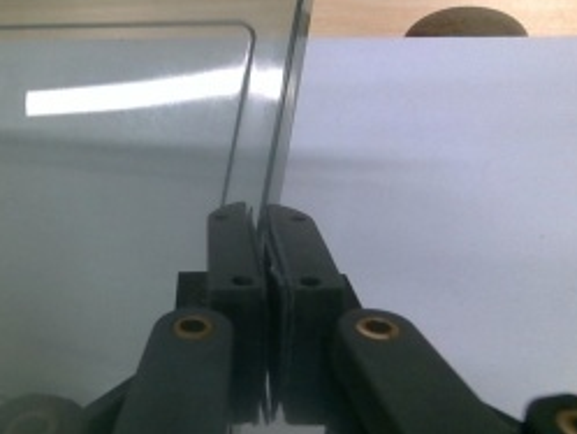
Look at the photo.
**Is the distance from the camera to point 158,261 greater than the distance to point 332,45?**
No.

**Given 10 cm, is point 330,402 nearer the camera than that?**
Yes.

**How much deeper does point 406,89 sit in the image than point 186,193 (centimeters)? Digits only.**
2.5

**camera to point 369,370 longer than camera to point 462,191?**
No.

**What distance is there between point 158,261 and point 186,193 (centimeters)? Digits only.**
2.6

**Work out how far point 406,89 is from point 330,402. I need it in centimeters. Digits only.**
14.1

